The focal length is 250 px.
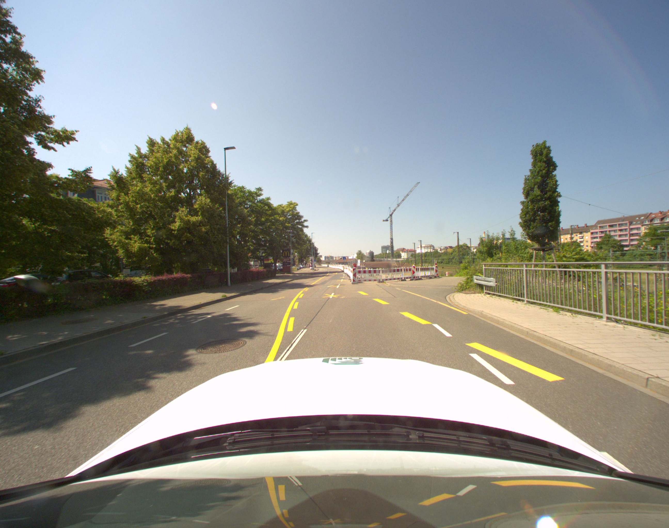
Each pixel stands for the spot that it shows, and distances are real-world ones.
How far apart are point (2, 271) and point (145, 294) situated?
16.2 feet

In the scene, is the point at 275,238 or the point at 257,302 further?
the point at 275,238

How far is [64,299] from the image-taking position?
25.9ft

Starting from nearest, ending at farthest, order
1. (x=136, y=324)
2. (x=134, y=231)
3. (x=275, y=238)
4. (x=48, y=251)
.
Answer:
(x=136, y=324) < (x=48, y=251) < (x=134, y=231) < (x=275, y=238)

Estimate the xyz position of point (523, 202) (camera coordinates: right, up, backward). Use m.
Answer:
(7.69, 2.47, -10.44)

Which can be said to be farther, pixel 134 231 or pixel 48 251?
pixel 134 231

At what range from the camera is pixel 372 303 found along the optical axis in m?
9.33

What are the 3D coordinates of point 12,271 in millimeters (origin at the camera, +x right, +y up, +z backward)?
(-13331, -345, -10215)

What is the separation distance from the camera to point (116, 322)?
6.86m

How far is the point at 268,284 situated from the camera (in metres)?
21.3

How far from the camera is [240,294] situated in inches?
543

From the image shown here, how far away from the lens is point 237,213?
64.1 ft

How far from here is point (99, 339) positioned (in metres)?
5.82

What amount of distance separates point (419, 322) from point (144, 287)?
11454mm

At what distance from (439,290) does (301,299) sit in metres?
6.89

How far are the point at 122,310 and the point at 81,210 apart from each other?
362 centimetres

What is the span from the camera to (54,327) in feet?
20.9

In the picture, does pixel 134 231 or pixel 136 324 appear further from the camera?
pixel 134 231

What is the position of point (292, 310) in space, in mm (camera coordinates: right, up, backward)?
(-1573, -1581, -8359)

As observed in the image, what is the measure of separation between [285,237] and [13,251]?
38921 mm

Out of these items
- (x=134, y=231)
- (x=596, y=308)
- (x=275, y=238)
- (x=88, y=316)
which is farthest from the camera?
(x=275, y=238)

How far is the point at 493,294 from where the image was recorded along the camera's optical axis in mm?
10482

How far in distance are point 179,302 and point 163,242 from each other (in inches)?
298
